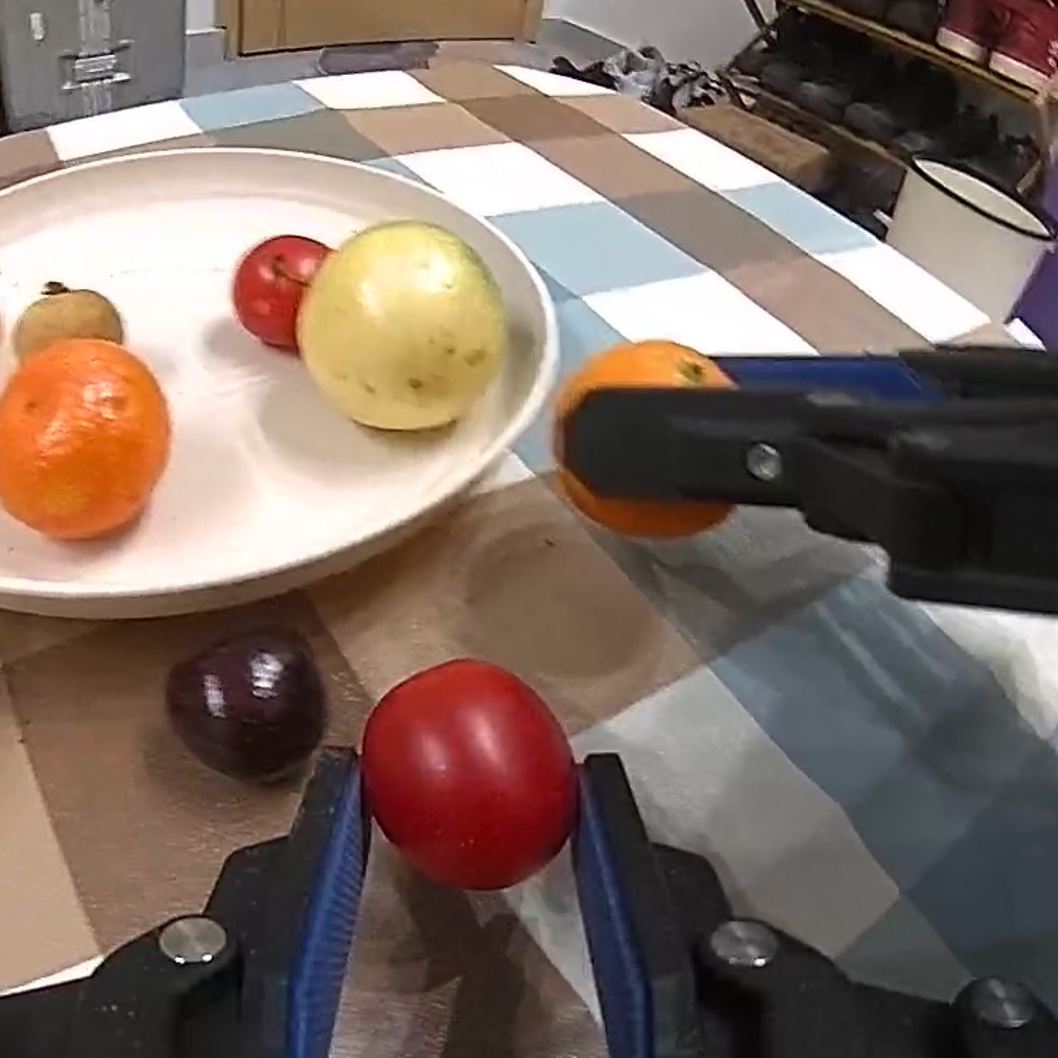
Prompt: Does `assert z(the large red tomato at (464, 761)) <= z(the small brown fruit at (65, 315))` pass, with z the distance along the camera's optical axis?
A. no
B. yes
Response: B

Prompt: Someone ordered these by distance from the lens, farthest first: the large red tomato at (464, 761), then the small brown fruit at (65, 315). Is that wrong or correct?
A. wrong
B. correct
Response: A

Prompt: If the photo were rotated 180 degrees, would the large red tomato at (464, 761) be to the right or left of the small brown fruit at (65, 315)?
A. left
B. right
Response: A

Prompt: Cropping slivers off the image's lower edge, which object is lost sooner, the small brown fruit at (65, 315) or the large red tomato at (464, 761)?
A. the small brown fruit
B. the large red tomato
Response: B

Prompt: After spinning the image half a turn, is the white plate at (277, 493) on the right-hand side?
A. yes
B. no
Response: A

Prompt: If y grows downward from the top of the photo, does the large red tomato at (464, 761) have a bigger y than the small brown fruit at (65, 315)?
A. no
B. yes
Response: B

